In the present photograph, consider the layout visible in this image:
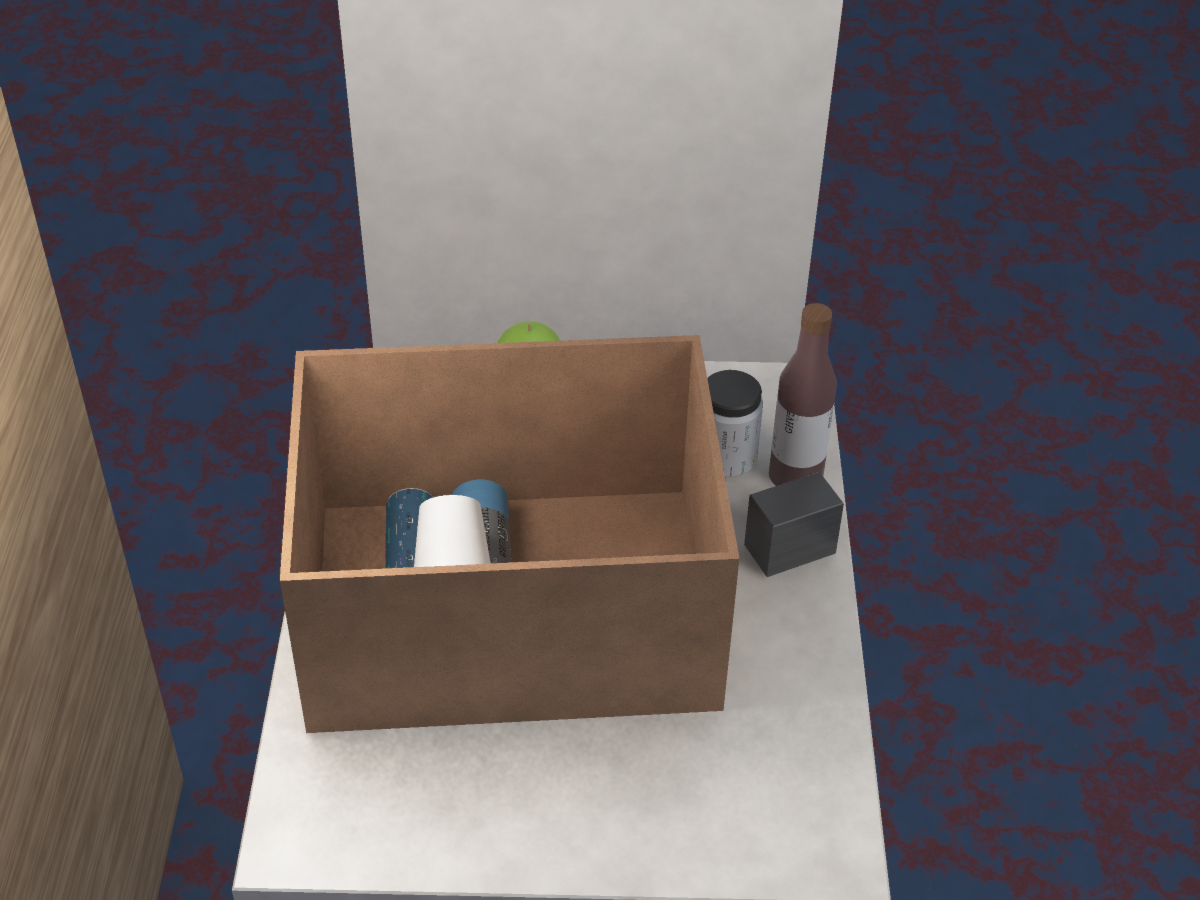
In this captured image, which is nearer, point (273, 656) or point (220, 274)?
point (273, 656)

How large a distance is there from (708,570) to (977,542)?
162.5 centimetres

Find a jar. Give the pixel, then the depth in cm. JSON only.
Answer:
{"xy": [736, 418], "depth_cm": 185.4}

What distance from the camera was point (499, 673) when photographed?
162.3 cm

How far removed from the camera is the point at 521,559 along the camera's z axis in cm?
182.2

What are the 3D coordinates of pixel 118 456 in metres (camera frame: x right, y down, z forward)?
(-0.877, 0.012, 3.187)

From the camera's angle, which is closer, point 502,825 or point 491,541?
point 502,825

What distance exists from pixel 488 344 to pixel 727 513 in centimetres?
32.0

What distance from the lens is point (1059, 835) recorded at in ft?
8.665

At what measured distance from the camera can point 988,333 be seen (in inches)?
136.47

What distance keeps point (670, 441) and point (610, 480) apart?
0.272 ft

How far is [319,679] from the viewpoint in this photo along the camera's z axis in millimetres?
1609

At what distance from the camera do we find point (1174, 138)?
3.957 m

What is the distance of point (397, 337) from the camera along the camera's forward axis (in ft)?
8.086

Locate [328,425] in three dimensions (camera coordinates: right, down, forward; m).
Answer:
(-0.277, -0.025, 1.785)

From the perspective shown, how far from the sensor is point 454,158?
2.249 metres

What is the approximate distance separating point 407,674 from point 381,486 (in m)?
0.297

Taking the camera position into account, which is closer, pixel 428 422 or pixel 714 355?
pixel 428 422
